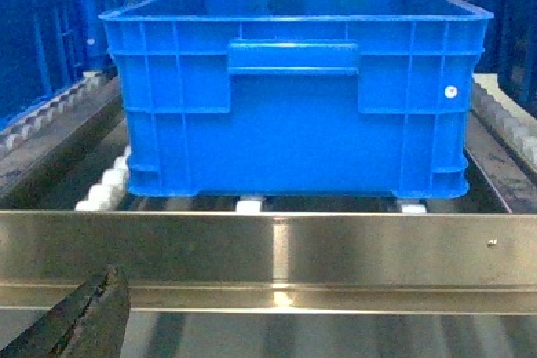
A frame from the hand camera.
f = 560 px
Is the crate at pixel 296,79 beyond where the jaws end up after a 15 cm advance along their pointing direction? Format: JSON Answer: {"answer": true}
Quick one: lateral offset from the jaws to the crate at pixel 296,79 (centimeters)? Format: JSON Use signs: + is right. Answer: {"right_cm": -1.6}
